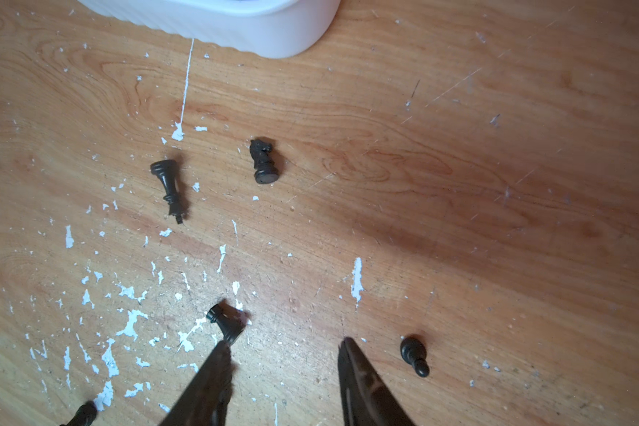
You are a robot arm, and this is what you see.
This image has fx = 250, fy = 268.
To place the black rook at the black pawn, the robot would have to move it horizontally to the right in the image.
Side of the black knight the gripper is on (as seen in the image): right
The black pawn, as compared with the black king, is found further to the right in the image.
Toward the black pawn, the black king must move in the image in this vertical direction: down.
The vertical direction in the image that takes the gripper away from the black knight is down.
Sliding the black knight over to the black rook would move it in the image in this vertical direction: down.
